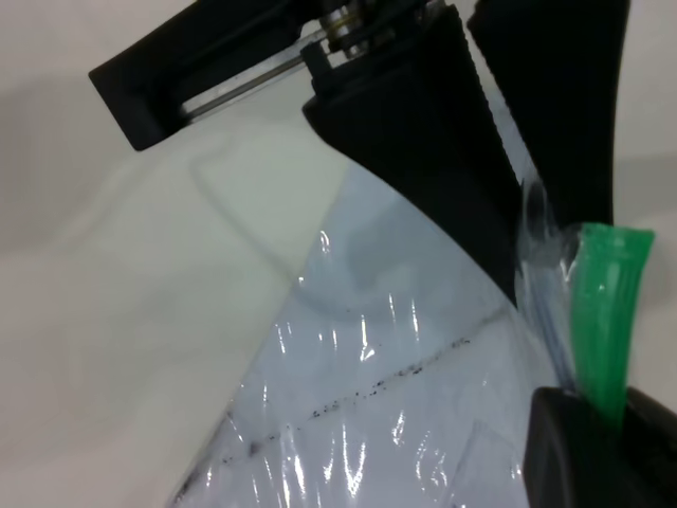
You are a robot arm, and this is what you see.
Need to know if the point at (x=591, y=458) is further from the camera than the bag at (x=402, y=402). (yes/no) No
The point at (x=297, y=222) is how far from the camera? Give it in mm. 317 mm.
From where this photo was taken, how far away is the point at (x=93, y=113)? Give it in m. Its depth is about 0.385 m.
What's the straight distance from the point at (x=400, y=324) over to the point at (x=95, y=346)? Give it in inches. The distance is about 6.5 in.
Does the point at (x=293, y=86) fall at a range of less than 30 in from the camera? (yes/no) Yes
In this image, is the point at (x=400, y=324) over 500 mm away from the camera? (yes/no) No
